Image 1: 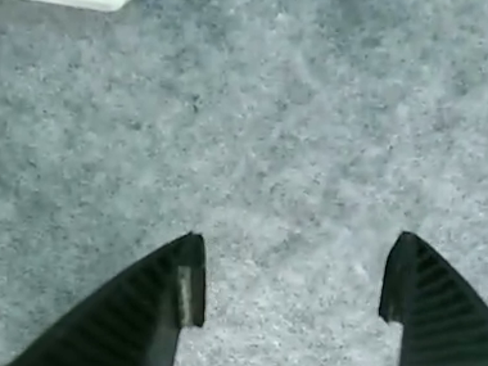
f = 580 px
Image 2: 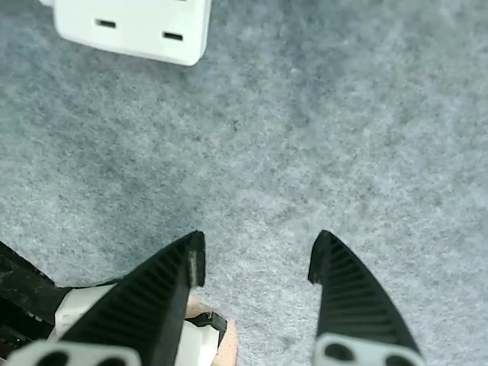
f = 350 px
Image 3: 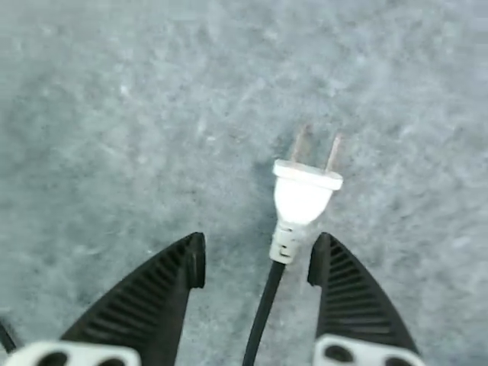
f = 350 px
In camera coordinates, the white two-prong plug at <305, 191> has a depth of 13.9 centimeters.
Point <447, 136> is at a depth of 12.1 centimeters.
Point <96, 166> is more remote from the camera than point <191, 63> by 3.2 centimeters.
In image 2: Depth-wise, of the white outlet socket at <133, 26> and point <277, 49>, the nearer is the white outlet socket at <133, 26>.
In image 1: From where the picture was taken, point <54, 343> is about 9.4 centimeters away.
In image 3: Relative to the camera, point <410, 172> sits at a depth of 13.0 centimeters.
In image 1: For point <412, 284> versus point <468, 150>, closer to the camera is point <412, 284>.
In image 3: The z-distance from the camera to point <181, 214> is 16.4 centimeters.
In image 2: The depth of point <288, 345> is 23.2 centimeters.
